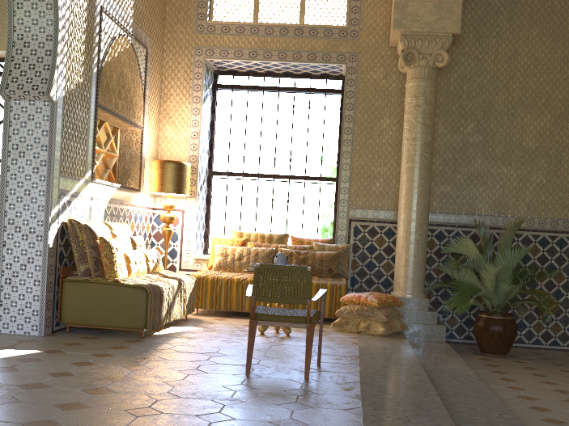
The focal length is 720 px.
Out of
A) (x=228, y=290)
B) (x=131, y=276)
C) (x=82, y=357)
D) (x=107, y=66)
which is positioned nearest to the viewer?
(x=82, y=357)

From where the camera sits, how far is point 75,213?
10.4m

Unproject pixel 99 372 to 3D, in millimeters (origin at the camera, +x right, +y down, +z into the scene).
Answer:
(-1911, 1645, 7352)

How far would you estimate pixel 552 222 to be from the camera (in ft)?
45.0

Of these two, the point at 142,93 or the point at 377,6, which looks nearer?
the point at 142,93

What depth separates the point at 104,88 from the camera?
11.4m

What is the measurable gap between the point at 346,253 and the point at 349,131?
244 centimetres

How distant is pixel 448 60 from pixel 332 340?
18.8 feet

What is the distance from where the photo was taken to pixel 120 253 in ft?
33.5

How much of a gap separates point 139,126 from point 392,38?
4969mm

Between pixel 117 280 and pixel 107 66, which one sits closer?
pixel 117 280

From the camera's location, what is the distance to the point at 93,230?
10.1 meters

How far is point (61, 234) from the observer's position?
999 centimetres

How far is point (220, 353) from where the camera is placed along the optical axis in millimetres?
8932

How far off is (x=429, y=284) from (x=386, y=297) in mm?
1663

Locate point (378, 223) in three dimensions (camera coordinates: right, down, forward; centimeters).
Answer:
(184, 21, 1404)

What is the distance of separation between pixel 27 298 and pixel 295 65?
7.48m

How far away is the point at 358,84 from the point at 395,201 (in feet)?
7.93

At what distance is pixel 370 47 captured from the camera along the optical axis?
46.6 ft

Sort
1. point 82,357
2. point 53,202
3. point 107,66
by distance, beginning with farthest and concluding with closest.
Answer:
point 107,66
point 53,202
point 82,357

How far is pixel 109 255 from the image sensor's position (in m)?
9.95

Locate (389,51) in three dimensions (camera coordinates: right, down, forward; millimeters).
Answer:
(2060, -3158, 14163)

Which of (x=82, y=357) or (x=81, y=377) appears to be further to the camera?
(x=82, y=357)
